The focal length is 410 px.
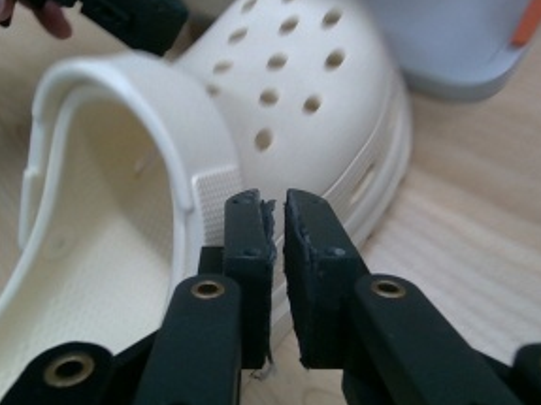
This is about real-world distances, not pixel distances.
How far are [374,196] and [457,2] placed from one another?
13.4 centimetres

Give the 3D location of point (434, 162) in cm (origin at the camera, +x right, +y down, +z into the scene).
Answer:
(7.6, -1.9, 19.7)

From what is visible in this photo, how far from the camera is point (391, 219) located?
7.38 inches

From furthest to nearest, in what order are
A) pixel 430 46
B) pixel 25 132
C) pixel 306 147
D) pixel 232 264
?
1. pixel 25 132
2. pixel 430 46
3. pixel 306 147
4. pixel 232 264

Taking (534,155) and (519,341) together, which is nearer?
(519,341)

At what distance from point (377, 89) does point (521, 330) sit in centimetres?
10.3

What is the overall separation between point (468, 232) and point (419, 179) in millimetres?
32

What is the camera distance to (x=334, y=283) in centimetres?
7.5

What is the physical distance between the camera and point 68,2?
0.17 metres

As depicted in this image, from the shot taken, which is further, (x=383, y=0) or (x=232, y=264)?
(x=383, y=0)

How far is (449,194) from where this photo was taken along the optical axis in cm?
18.7

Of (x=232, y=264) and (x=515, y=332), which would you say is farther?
(x=515, y=332)

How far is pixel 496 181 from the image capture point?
0.610ft

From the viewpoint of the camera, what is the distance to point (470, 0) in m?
0.23

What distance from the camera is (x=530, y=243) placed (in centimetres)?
17.0

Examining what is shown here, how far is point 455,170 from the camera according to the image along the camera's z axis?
19.3cm

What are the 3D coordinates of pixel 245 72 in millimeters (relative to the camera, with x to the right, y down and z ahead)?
(-10, -51, 161)

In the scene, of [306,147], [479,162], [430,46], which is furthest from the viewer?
[430,46]

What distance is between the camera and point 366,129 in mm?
156

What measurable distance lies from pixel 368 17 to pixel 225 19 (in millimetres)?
62

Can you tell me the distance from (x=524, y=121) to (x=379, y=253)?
3.70 inches

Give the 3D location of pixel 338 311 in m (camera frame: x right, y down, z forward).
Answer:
(0.012, 0.020, 0.076)
